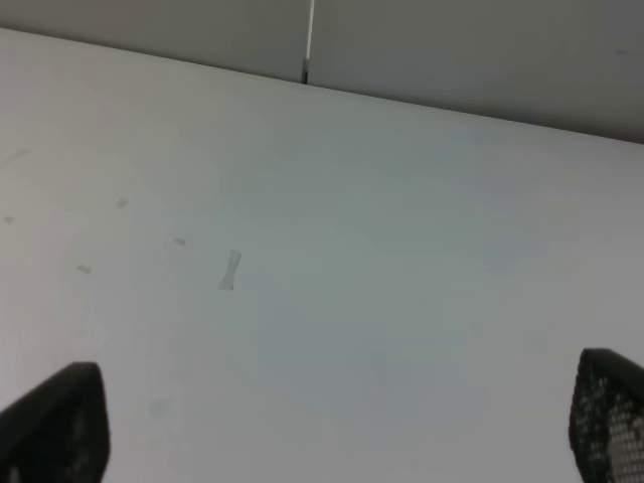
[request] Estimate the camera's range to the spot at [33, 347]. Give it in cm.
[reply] Approximately 35.3 centimetres.
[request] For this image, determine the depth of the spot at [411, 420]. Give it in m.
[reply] Approximately 0.357 metres.
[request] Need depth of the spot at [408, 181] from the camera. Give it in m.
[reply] Approximately 0.520 metres.
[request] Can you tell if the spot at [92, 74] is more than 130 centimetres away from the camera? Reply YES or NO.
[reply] NO.
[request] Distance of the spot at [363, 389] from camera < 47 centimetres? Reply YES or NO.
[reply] YES.
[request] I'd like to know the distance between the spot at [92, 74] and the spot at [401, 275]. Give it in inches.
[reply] Approximately 13.9 inches.
